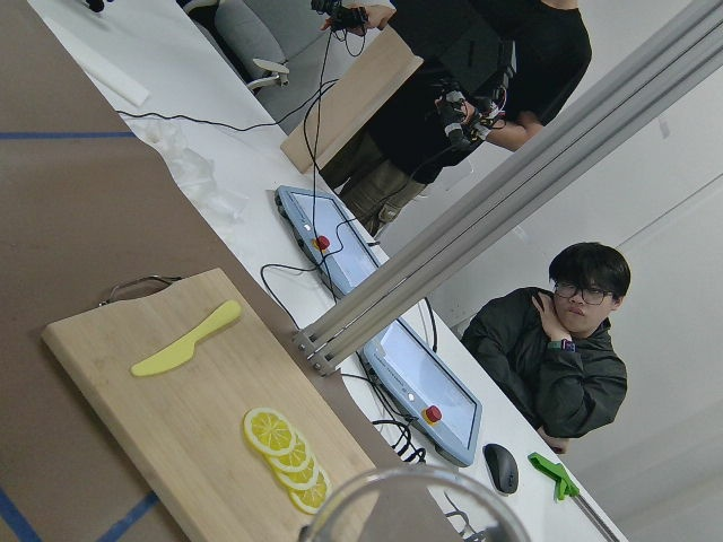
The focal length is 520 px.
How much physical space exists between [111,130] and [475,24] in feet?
2.53

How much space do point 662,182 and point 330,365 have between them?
6.770 feet

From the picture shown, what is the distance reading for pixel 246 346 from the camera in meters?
0.60

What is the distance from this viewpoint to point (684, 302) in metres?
2.27

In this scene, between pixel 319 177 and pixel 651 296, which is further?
pixel 651 296

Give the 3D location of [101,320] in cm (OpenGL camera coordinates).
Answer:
(-24.3, -4.7, -48.4)

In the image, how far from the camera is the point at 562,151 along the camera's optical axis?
0.53 meters

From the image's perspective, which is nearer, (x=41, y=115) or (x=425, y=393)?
(x=41, y=115)

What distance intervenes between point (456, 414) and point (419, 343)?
0.17 m

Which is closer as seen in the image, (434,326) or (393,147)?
(434,326)

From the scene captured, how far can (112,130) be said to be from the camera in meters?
0.70

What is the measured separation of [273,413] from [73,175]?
0.36 meters

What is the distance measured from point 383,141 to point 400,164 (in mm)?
86

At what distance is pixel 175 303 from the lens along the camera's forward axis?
563mm

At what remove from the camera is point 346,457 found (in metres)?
0.60

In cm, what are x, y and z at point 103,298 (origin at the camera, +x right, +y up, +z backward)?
(-26.0, -3.0, -52.3)

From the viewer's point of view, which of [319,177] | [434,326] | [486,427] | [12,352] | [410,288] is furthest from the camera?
[319,177]

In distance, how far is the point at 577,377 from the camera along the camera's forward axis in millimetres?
1401

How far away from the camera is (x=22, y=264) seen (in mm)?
482

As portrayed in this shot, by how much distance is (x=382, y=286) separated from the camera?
0.63m

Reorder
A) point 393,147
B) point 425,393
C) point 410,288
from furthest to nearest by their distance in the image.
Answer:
point 393,147 → point 425,393 → point 410,288

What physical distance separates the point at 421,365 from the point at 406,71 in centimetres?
66.6

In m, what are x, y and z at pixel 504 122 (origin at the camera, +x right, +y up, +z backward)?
(0.422, 0.438, -1.559)
